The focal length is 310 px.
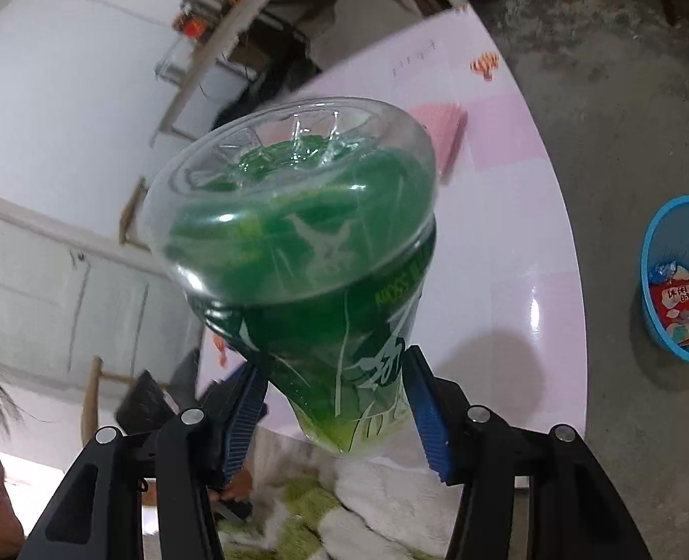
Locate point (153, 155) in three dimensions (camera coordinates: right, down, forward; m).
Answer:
(-1.070, -0.709, 1.408)

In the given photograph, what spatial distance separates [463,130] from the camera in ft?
0.912

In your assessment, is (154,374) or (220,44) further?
(154,374)

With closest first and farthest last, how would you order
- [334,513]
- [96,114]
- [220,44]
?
1. [334,513]
2. [220,44]
3. [96,114]

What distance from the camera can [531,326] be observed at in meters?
0.191

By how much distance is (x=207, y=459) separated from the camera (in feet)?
0.202

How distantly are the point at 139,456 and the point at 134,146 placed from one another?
187.9 centimetres

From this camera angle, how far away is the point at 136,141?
133.8 cm

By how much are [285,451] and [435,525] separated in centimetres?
22.8

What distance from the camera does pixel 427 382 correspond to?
0.303 ft

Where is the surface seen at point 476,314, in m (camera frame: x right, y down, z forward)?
(0.103, 0.026, 0.224)

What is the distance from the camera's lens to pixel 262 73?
109.4 centimetres

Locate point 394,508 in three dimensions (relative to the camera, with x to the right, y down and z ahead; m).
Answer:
(0.052, 0.225, 0.242)

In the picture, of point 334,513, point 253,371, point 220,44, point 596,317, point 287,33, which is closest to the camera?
point 253,371

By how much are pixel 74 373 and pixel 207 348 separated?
58.64 inches

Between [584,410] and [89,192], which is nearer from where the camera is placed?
[584,410]

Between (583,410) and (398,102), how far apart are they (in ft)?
1.303

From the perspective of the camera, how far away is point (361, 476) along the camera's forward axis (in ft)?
0.889

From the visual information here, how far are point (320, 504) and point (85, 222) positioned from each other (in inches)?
65.52

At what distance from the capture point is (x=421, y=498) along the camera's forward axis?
0.233 metres

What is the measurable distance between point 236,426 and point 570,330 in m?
0.208

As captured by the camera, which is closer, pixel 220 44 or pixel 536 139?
pixel 536 139

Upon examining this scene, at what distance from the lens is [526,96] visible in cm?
70.4
